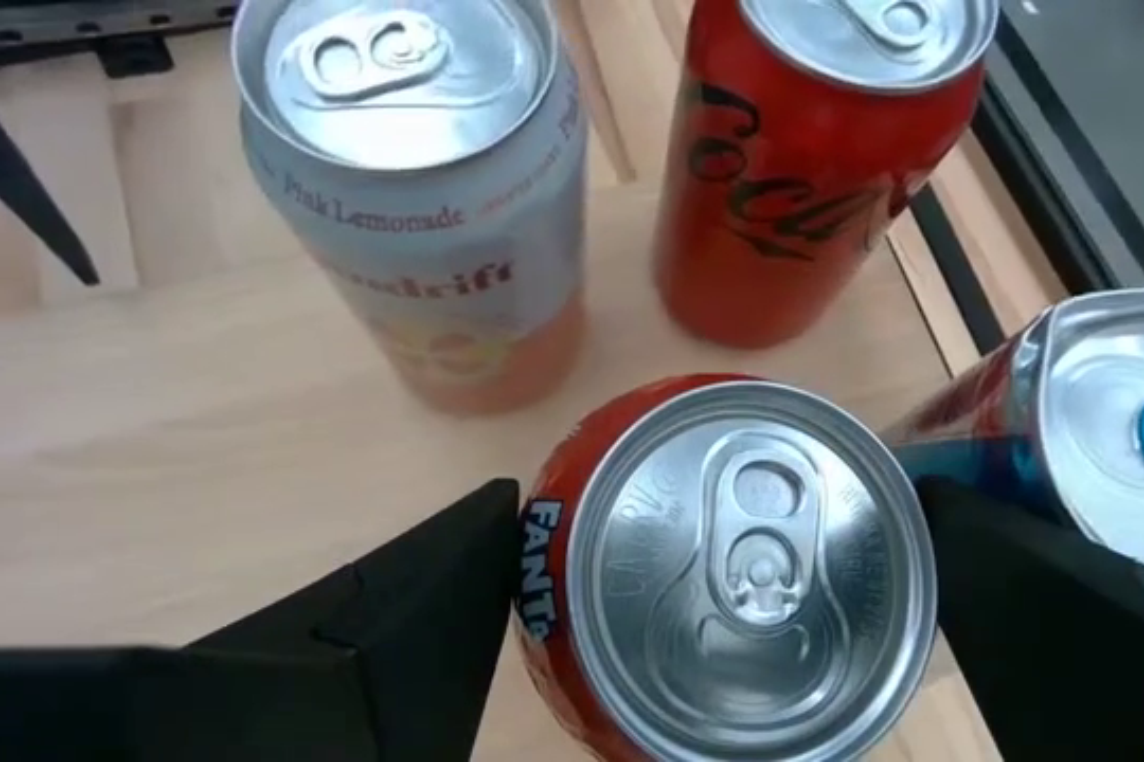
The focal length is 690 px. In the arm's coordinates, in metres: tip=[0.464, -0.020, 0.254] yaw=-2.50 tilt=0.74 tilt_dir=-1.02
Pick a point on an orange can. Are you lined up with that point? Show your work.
Orange can: at (725, 572)
Spot straight below the gripper: (729, 502)
Error right in the picture ≈ -0.003 m
Error up in the picture ≈ -0.013 m
Picture right, in the arm's axes = (cos(yaw), sin(yaw)) = (cos(-2.50), sin(-2.50)) = (-0.801, -0.598)
Picture up, in the arm's axes = (-sin(yaw), cos(yaw)) = (0.598, -0.801)
Move = error right · picture right + error up · picture up = -0.003 · (-0.801, -0.598) + (-0.013) · (0.598, -0.801) = (-0.005, 0.012) m
Goal = tip + move = (0.464, -0.020) + (-0.005, 0.012) = (0.459, -0.008) m
Length of the move = √((-0.005)² + 0.012²) = 0.013 m
Lined up (within 0.02 m)? 0.013 < 0.02, so yes
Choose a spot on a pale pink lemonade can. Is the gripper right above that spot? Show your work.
Pale pink lemonade can: at (403, 178)
Spot straight below the gripper: (729, 502)
Error right in the picture ≈ -0.055 m
Error up in the picture ≈ 0.051 m
Picture right, in the arm's axes = (cos(yaw), sin(yaw)) = (cos(-2.50), sin(-2.50)) = (-0.801, -0.598)
Picture up, in the arm's axes = (-sin(yaw), cos(yaw)) = (0.598, -0.801)
Move = error right · picture right + error up · picture up = -0.055 · (-0.801, -0.598) + 0.051 · (0.598, -0.801) = (0.075, -0.008) m
Goal = tip + move = (0.464, -0.020) + (0.075, -0.008) = (0.539, -0.028) m
Length of the move = √(0.075² + (-0.008)²) = 0.075 m
Lined up (within 0.02 m)? 0.075 ≥ 0.02, so no
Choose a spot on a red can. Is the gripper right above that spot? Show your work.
Red can: at (806, 149)
Spot straight below the gripper: (729, 502)
Error right in the picture ≈ 0.018 m
Error up in the picture ≈ 0.073 m
Picture right, in the arm's axes = (cos(yaw), sin(yaw)) = (cos(-2.50), sin(-2.50)) = (-0.801, -0.598)
Picture up, in the arm's axes = (-sin(yaw), cos(yaw)) = (0.598, -0.801)
Move = error right · picture right + error up · picture up = 0.018 · (-0.801, -0.598) + 0.073 · (0.598, -0.801) = (0.029, -0.069) m
Goal = tip + move = (0.464, -0.020) + (0.029, -0.069) = (0.493, -0.089) m
Length of the move = √(0.029² + (-0.069)²) = 0.075 m
Lined up (within 0.02 m)? 0.075 ≥ 0.02, so no
